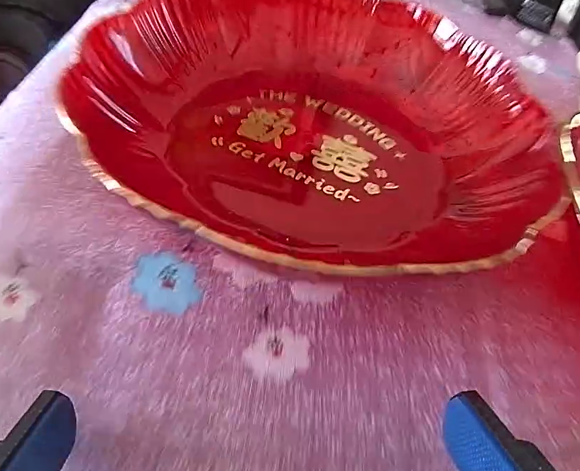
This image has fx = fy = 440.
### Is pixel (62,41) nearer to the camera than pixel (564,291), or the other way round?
pixel (564,291)

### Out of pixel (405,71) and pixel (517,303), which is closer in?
pixel (517,303)

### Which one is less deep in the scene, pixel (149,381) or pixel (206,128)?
pixel (149,381)

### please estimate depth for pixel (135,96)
about 166 millimeters

